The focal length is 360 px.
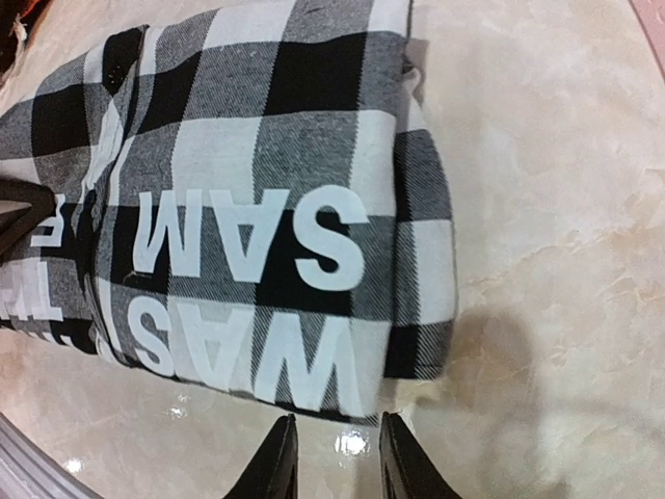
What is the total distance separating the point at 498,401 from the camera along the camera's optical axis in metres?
0.132

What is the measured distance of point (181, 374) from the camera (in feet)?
0.441

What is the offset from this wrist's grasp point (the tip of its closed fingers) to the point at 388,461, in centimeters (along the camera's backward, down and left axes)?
(1.0, 0.4, -1.3)

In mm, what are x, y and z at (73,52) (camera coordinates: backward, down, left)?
(-248, -195, 260)

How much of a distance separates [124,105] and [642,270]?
0.267 m

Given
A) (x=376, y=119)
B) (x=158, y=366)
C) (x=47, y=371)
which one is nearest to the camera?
(x=376, y=119)

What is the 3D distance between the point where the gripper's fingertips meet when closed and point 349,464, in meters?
0.072

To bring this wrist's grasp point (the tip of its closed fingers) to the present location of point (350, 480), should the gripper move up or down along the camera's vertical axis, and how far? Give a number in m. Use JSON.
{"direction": "down", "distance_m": 0.058}

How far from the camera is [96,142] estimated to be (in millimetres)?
157

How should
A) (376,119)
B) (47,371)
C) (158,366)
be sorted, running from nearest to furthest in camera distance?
(376,119)
(158,366)
(47,371)

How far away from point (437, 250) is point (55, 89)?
0.218 meters

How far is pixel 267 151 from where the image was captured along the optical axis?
12.4cm

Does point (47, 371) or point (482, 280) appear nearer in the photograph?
point (482, 280)

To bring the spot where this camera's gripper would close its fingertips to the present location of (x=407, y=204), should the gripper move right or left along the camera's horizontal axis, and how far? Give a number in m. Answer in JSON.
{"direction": "right", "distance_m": 0.025}

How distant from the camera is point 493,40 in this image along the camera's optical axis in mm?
146

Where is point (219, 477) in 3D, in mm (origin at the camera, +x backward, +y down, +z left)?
(-162, 128, 64)

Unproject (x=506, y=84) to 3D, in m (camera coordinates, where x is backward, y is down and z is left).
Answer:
(-0.143, -0.078, -0.082)

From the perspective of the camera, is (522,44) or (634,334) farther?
(522,44)

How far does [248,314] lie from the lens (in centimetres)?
12.2

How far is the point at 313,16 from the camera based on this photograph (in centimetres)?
12.7

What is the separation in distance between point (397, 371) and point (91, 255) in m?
0.152

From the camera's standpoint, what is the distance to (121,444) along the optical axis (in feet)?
0.601

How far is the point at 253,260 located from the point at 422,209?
0.205 feet

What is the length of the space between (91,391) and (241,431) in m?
0.126

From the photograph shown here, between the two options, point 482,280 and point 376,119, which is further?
point 482,280

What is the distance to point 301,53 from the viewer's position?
0.125 metres

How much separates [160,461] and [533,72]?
0.300 m
